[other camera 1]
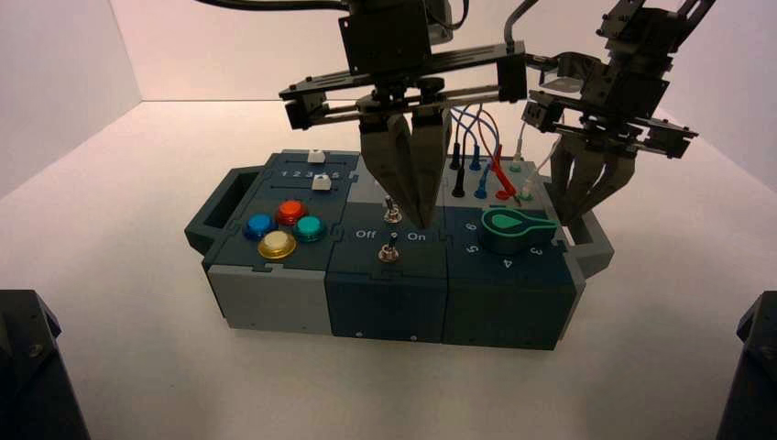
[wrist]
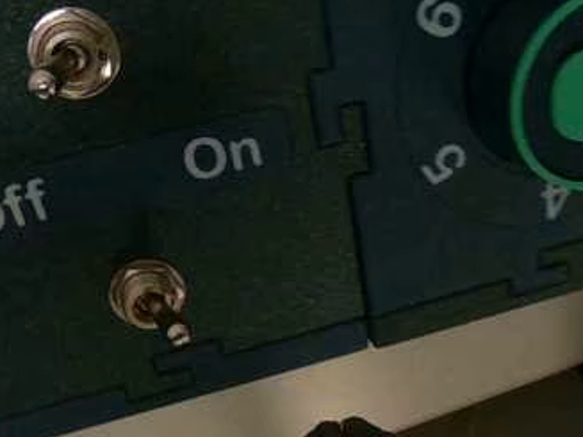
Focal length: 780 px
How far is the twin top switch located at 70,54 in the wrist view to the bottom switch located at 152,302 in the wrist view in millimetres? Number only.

54

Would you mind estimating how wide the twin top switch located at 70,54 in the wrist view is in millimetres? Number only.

18

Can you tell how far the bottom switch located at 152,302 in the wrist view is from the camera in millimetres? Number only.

171

